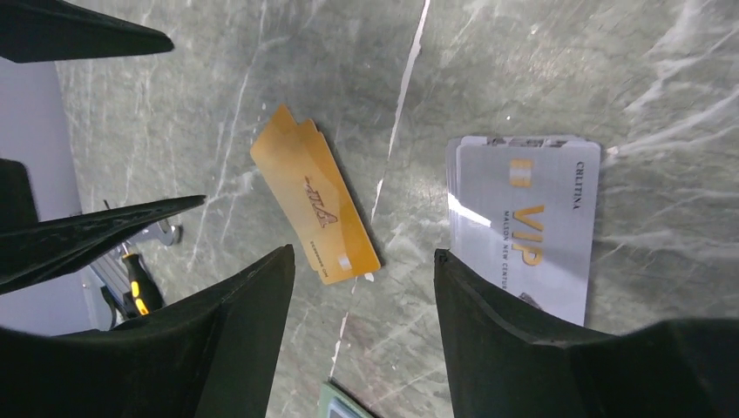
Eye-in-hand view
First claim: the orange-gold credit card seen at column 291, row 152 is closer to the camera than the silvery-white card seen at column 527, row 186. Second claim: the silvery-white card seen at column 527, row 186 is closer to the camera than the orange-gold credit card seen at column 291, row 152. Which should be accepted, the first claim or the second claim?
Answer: The second claim.
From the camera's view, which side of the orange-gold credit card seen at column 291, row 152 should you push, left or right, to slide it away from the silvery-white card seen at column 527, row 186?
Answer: Right.
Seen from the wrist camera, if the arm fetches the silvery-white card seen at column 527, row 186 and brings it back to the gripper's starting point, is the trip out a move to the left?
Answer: No.
